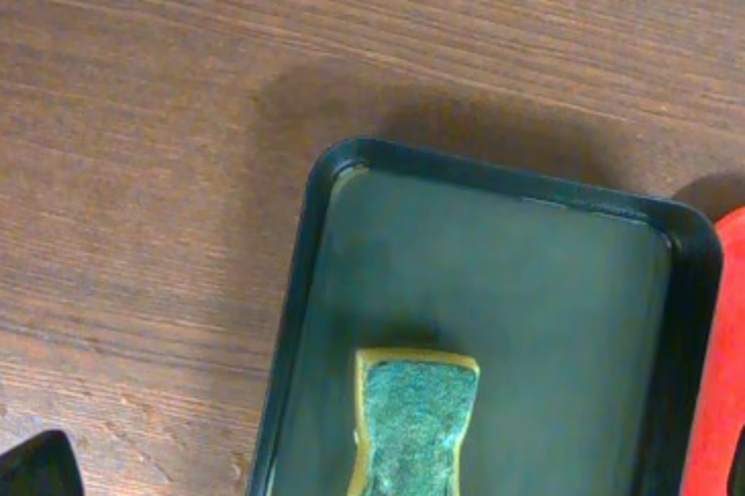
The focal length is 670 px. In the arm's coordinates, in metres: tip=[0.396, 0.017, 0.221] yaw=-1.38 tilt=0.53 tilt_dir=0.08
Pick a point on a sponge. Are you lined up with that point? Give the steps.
Sponge: at (415, 384)
Going straight down, the gripper lands at: (378, 334)
Gap right in the image ~ 0.017 m
Gap up in the image ~ -0.020 m
Image right, in the arm's axes = (cos(yaw), sin(yaw)) = (cos(-1.38), sin(-1.38)) = (0.190, -0.982)
Image up, in the arm's axes = (-sin(yaw), cos(yaw)) = (0.982, 0.190)
Move = gap right * image right + gap up * image up = 0.017 * (0.190, -0.982) + (-0.020) * (0.982, 0.190) = (-0.016, -0.020) m
Target = tip + move = (0.396, 0.017) + (-0.016, -0.020) = (0.380, -0.003) m
Length of the move = sqrt((-0.016)**2 + (-0.020)**2) = 0.026 m
Lined up (within 0.02 m)? 0.026 >= 0.02, so no
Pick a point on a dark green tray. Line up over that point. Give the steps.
Dark green tray: at (545, 276)
Going straight down, the gripper lands at: (378, 334)
Gap right in the image ~ 0.083 m
Gap up in the image ~ 0.029 m
Image right, in the arm's axes = (cos(yaw), sin(yaw)) = (cos(-1.38), sin(-1.38)) = (0.190, -0.982)
Image up, in the arm's axes = (-sin(yaw), cos(yaw)) = (0.982, 0.190)
Move = gap right * image right + gap up * image up = 0.083 * (0.190, -0.982) + 0.029 * (0.982, 0.190) = (0.044, -0.076) m
Target = tip + move = (0.396, 0.017) + (0.044, -0.076) = (0.440, -0.059) m
Length of the move = sqrt(0.044**2 + (-0.076)**2) = 0.088 m
Lined up already (within 0.02 m)? 0.088 >= 0.02, so no
